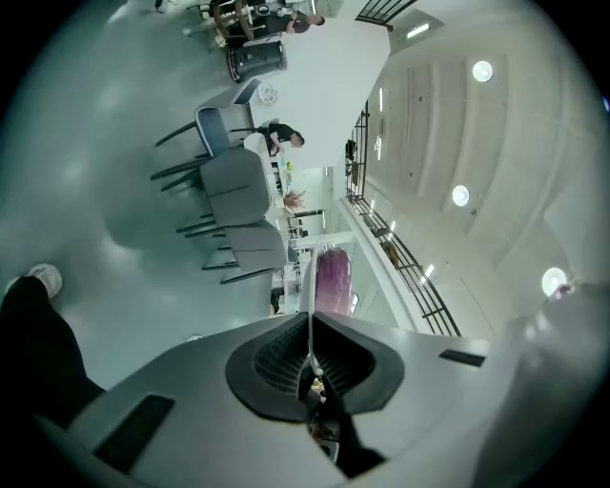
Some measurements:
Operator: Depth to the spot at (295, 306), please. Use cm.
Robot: The camera is 317.6 cm from the spot at (295, 306).
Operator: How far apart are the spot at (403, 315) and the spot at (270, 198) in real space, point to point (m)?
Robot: They're about 3.233 m apart.
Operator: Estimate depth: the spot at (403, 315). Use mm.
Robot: Somewhere near 2434 mm.
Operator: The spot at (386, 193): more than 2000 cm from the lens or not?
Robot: no
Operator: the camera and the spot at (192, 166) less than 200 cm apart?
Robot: yes
